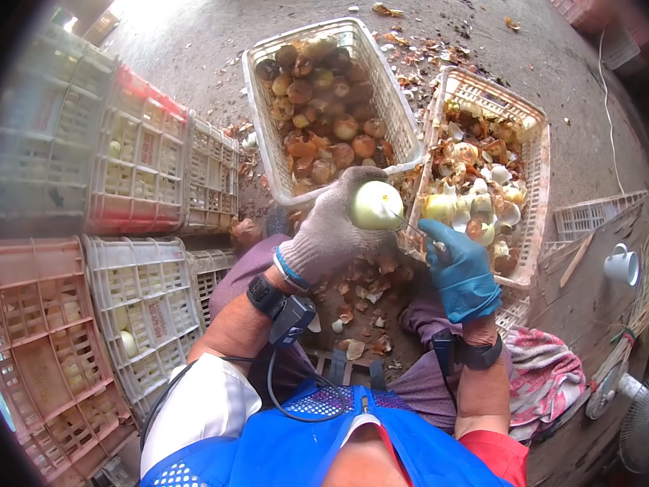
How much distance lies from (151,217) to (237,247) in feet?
1.098

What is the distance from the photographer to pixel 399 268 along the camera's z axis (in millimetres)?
736

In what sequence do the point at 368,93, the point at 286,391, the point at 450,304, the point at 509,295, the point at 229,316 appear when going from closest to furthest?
the point at 450,304 → the point at 229,316 → the point at 286,391 → the point at 509,295 → the point at 368,93

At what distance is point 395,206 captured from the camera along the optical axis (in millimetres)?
274

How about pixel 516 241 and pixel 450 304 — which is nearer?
pixel 450 304

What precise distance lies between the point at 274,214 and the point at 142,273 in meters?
0.444

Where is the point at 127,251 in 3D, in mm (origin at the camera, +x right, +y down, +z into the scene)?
(-371, 10, 359)

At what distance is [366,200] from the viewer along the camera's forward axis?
10.72 inches

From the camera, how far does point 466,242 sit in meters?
0.261

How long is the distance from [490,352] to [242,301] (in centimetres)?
32.4

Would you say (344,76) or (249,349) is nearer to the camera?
(249,349)

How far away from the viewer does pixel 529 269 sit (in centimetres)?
46.0

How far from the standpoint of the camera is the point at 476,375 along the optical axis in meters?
0.252

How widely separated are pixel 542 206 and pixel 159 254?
0.899 metres

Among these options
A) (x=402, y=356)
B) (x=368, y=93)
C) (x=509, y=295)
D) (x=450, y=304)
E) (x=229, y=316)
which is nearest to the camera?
(x=450, y=304)

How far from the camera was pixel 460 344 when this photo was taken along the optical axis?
0.274m

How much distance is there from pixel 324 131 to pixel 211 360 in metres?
0.678

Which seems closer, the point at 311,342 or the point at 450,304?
the point at 450,304

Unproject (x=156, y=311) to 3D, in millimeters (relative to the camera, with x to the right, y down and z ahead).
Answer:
(-344, 131, 407)

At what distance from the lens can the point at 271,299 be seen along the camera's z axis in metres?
0.293

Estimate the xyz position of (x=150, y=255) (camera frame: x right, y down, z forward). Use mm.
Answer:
(-355, 21, 416)

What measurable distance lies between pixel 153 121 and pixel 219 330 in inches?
18.39

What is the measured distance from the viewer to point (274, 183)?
0.524 m
